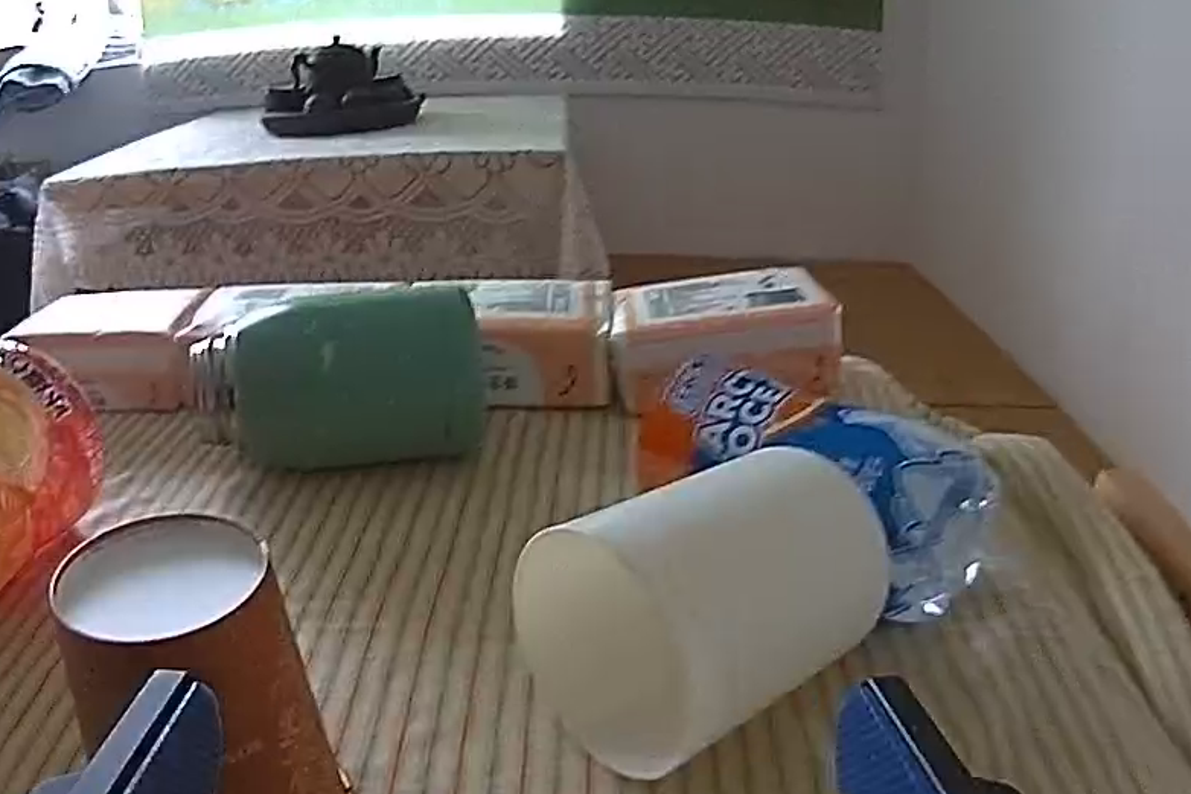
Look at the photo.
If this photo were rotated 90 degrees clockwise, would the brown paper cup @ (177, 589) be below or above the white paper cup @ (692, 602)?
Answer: above
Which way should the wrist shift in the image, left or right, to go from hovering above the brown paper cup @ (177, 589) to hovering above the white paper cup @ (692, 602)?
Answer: right
